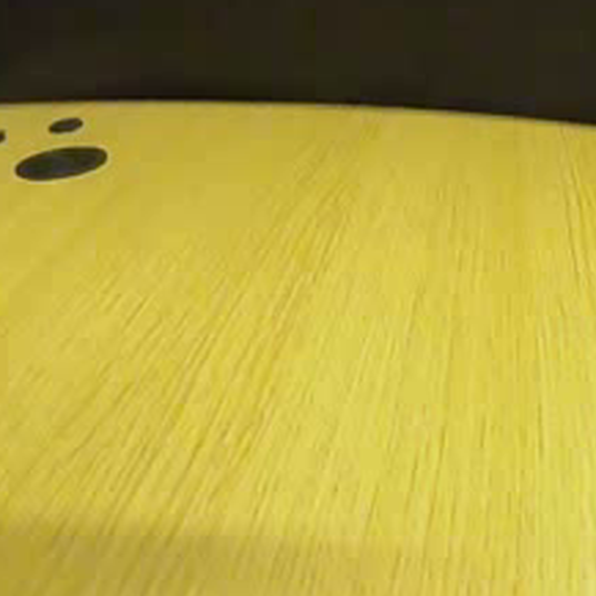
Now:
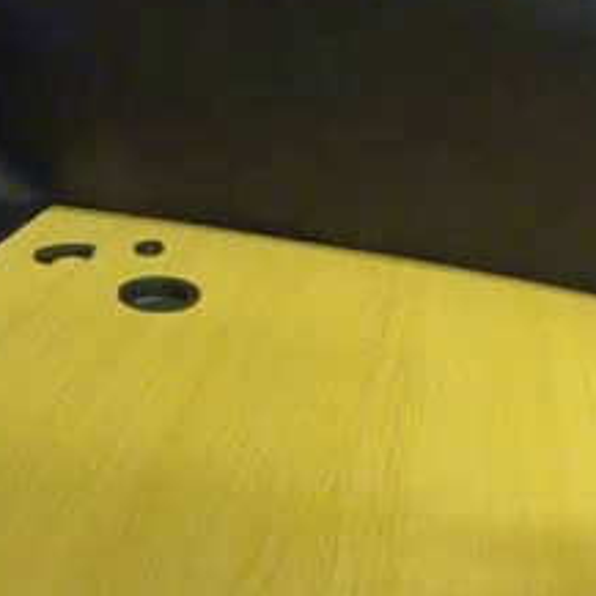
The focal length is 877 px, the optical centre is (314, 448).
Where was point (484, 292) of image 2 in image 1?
[454, 138]
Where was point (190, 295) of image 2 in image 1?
[93, 163]
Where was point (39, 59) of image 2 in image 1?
out of view
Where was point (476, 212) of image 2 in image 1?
[421, 42]
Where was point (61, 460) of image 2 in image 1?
out of view
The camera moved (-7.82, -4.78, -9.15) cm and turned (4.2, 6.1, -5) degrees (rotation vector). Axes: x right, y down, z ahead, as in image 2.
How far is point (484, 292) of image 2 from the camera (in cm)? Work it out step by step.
Match in image 1: (454, 138)
Lens distortion: too large to triangulate
Depth ≈ 64.4 cm
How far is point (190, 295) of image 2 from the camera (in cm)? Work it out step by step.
Match in image 1: (93, 163)
Lens distortion: too large to triangulate
Depth ≈ 57.1 cm
